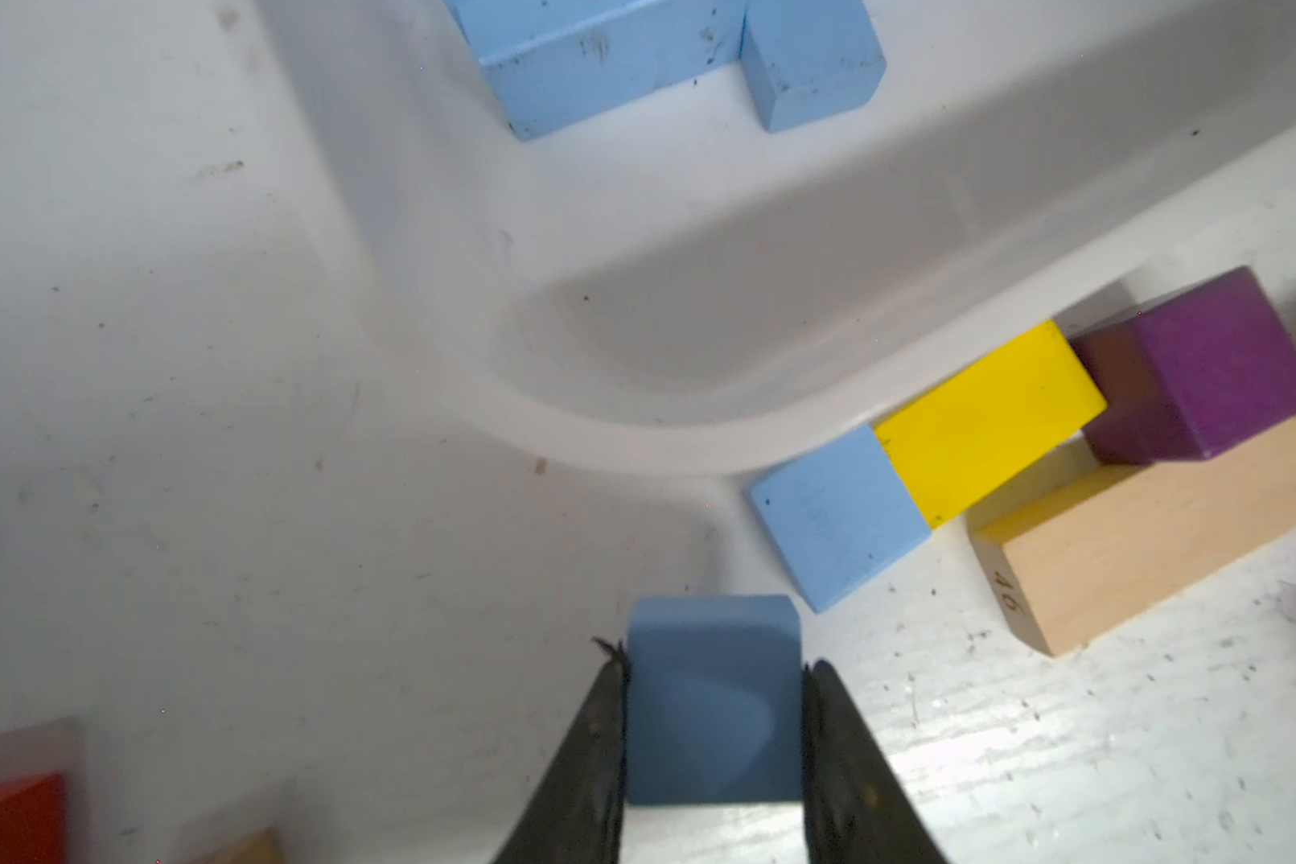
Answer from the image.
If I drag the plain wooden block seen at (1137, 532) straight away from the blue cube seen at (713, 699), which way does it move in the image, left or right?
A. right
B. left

A

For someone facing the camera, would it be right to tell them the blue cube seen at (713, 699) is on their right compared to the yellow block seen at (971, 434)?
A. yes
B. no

A

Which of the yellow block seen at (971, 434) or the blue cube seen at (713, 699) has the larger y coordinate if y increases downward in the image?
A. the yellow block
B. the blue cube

B

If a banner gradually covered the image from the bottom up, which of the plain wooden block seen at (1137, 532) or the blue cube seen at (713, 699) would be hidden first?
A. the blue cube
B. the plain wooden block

A

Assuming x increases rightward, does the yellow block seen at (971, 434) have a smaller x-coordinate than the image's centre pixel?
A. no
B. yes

A

